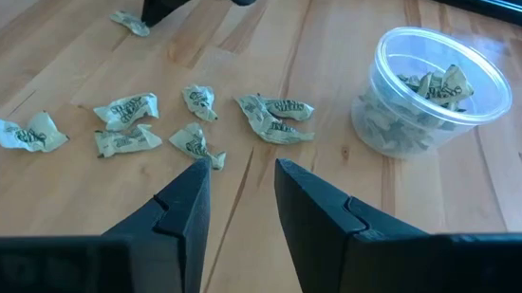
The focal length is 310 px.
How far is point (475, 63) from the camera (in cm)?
26.6
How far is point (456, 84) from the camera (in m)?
0.243
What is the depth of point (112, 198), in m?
0.234
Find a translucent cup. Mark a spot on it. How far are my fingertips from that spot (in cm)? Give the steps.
Where the fingertips would meet: at (249, 175), depth ≈ 10.9 cm
Translucent cup: at (404, 125), depth ≈ 25.1 cm
Ahead = object depth - fingertip depth = 25.1 - 10.9 = 14.2 cm
Right of the fingertips ≈ 14.1 cm
Down from the fingertips ≈ -1.6 cm
Total distance = √(ahead² + right² + down²) = √(14.2² + 14.1² + (-1.6)²) = 20.1 cm
